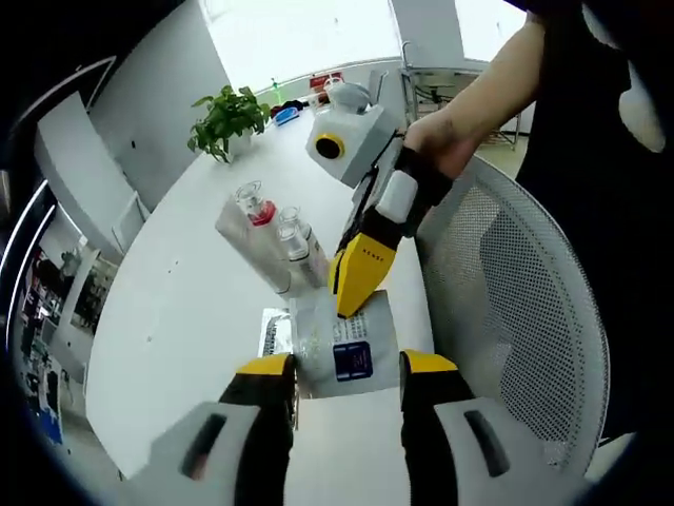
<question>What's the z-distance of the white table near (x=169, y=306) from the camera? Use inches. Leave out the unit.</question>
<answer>16.1</answer>
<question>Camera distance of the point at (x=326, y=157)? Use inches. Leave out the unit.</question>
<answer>7.4</answer>
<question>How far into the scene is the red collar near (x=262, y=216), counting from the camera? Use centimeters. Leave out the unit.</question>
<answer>28.3</answer>
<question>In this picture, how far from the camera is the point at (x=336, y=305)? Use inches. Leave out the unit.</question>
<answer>5.5</answer>
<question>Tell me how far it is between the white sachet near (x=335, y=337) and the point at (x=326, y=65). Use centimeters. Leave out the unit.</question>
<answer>246.4</answer>
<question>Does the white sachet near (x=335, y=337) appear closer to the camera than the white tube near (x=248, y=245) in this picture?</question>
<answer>yes</answer>
